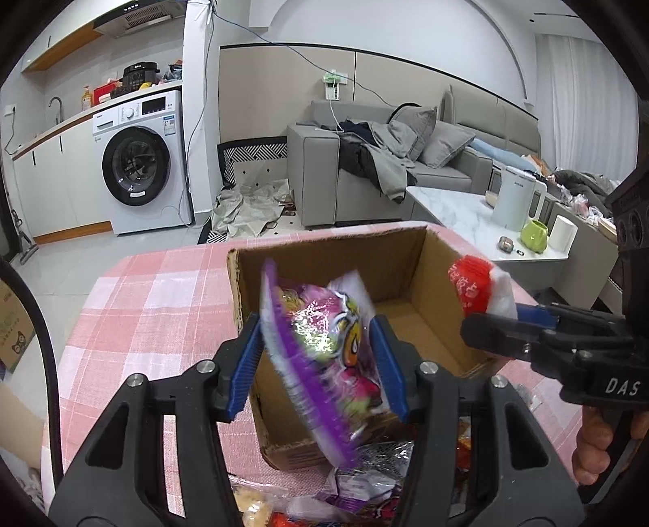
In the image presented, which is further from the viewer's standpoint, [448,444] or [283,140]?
[283,140]

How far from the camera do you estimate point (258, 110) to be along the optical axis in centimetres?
201.2

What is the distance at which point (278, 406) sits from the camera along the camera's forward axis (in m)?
0.230

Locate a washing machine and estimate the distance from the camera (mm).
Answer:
(138, 166), 1547 mm

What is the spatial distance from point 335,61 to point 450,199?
173.2 cm

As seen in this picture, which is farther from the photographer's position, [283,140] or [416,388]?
[283,140]

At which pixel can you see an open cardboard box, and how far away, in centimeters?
(410,260), 33.9 centimeters

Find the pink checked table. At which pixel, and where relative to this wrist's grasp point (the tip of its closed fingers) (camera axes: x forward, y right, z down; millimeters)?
(162,308), offset (229, -267, 59)

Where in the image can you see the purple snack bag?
(321, 345)

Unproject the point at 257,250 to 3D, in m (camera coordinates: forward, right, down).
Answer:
(0.267, -0.067, -0.003)

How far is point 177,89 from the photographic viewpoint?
1.325m

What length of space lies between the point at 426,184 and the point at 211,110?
184.9 cm

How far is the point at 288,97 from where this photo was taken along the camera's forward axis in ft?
6.556

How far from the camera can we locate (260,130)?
6.987ft

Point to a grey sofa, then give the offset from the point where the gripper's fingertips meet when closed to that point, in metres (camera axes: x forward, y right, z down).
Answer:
[368, 201], offset (1.646, 0.365, -0.417)

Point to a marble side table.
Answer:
(479, 227)

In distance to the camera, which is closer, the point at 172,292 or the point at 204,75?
the point at 172,292

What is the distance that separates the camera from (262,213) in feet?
6.331

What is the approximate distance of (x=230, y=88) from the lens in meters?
1.823

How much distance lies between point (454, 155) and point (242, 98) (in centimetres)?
205.5

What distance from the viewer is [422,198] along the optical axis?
4.112 feet

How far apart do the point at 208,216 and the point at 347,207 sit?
45.31 inches

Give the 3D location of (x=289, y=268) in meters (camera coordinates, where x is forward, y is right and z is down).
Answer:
(0.286, -0.035, 0.016)
